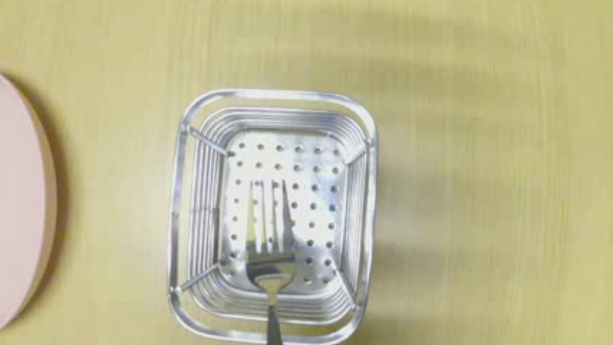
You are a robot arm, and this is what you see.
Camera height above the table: 27.0 centimeters
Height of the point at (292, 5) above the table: 0.0 centimeters
